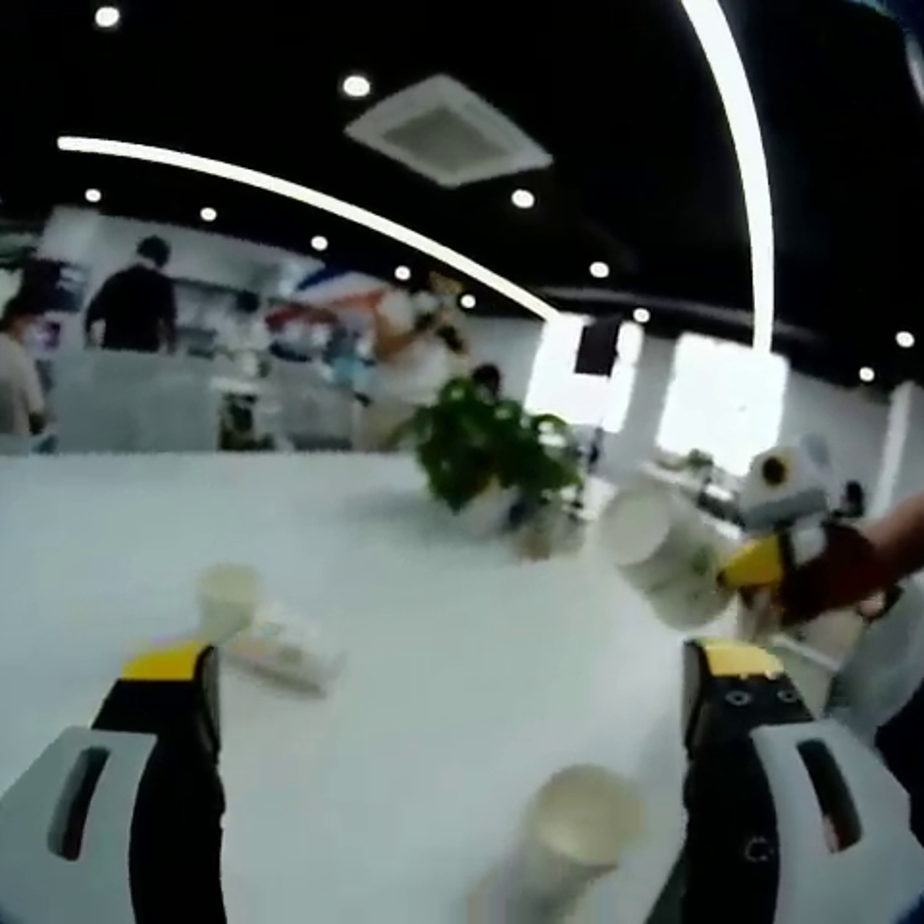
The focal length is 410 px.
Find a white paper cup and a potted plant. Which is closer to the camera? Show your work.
White paper cup: pixel (230, 588), depth ≈ 32.9 cm
Potted plant: pixel (489, 453), depth ≈ 74.3 cm
Depths: 32.9 < 74.3
Closer: white paper cup
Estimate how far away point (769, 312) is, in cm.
274.2
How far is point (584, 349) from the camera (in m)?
2.220
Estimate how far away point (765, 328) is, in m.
3.107
